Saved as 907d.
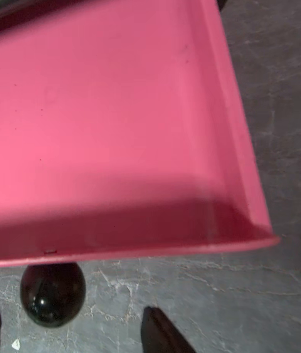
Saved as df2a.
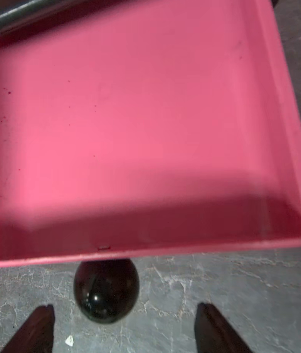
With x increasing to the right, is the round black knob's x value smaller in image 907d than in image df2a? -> yes
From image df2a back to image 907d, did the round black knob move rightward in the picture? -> no
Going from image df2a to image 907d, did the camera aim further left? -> no
